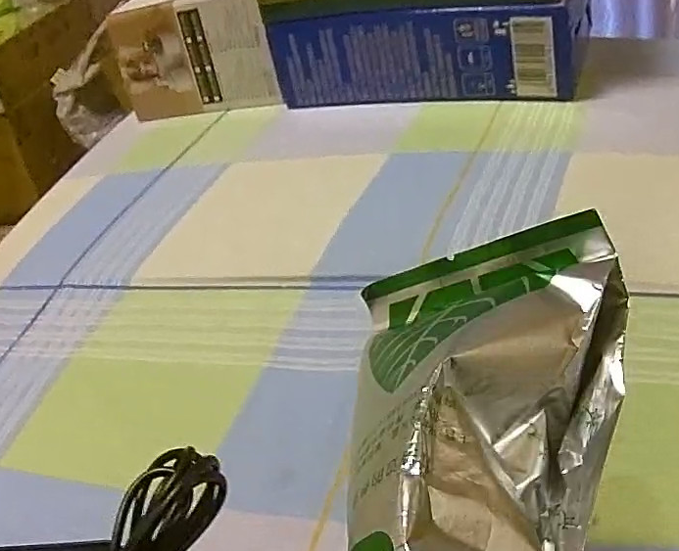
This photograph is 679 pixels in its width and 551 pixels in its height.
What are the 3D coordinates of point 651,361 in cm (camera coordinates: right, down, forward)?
(15.9, 4.1, 35.1)

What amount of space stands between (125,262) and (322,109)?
0.258 m

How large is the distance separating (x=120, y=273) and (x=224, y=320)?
5.13 inches

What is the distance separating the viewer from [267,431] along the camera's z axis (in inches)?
14.72

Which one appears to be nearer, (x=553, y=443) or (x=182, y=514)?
(x=553, y=443)

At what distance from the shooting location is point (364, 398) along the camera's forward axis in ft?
0.503

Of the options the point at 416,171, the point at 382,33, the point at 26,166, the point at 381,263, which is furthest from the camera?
the point at 26,166

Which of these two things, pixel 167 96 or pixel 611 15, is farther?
pixel 611 15

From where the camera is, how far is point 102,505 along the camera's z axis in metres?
0.356

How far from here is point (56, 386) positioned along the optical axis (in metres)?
0.454

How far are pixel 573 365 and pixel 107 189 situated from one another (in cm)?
60.8

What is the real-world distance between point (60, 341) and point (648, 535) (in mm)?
403

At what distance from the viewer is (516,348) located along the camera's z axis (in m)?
0.147

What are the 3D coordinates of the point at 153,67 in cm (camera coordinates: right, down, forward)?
(-20.3, -22.7, 75.2)

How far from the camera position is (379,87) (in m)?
0.678

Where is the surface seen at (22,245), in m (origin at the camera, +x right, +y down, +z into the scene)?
(-0.294, -0.038, 0.637)

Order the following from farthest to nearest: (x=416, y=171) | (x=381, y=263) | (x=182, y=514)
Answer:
(x=416, y=171) → (x=381, y=263) → (x=182, y=514)

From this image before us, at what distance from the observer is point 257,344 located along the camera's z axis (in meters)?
0.435

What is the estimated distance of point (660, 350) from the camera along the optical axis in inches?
13.99

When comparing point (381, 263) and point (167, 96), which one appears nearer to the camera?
point (381, 263)

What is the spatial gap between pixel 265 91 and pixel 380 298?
1.966 feet

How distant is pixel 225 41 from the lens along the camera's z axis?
0.714m

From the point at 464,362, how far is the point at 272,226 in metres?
0.410
